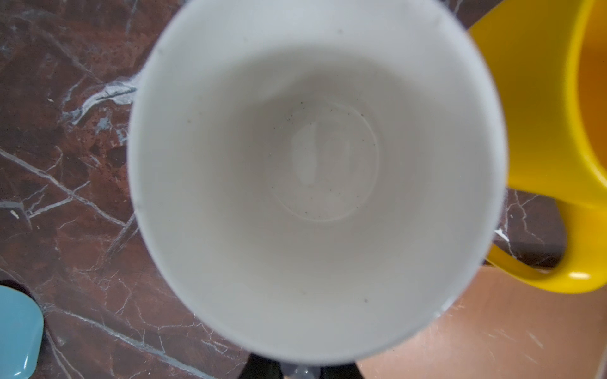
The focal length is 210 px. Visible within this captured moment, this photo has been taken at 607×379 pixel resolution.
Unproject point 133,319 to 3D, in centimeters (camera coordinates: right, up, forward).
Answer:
(-15.7, -11.4, 19.8)

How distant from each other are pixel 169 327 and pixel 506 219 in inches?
11.39

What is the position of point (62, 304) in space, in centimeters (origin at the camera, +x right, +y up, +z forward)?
(-23.0, -10.4, 20.3)

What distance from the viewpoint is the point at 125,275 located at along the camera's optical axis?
0.191m

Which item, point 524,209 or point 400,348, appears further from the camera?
point 400,348

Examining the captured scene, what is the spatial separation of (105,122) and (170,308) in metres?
0.157

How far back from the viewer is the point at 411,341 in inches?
6.73

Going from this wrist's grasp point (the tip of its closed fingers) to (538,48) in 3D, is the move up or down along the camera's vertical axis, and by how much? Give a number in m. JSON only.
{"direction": "up", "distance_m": 0.086}

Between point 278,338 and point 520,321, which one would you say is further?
point 520,321

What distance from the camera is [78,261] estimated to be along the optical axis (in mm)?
193

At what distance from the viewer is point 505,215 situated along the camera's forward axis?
0.152 meters

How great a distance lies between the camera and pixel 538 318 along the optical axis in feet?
0.521

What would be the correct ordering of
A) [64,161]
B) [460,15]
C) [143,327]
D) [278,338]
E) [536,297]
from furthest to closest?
[143,327] → [64,161] → [536,297] → [460,15] → [278,338]

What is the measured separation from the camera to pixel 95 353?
8.22 inches

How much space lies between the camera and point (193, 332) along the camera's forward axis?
19.4 cm

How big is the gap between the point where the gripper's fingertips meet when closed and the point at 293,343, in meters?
0.038

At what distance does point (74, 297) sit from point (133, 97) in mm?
186

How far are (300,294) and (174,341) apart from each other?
19.8cm

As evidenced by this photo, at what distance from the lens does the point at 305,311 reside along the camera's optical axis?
6.6 centimetres

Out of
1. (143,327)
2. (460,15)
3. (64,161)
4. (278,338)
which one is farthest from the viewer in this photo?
(143,327)

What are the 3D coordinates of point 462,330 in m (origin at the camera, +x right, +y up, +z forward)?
(0.125, -0.103, 0.165)

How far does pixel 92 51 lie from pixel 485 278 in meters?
0.335

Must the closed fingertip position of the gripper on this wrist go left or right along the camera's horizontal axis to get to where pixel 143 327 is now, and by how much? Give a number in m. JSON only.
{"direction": "left", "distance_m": 0.148}

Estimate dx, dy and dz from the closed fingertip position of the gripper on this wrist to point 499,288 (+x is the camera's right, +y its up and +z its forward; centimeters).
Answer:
(14.7, -1.9, 6.4)

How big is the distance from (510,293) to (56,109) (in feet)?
1.236

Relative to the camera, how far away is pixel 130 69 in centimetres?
16.0
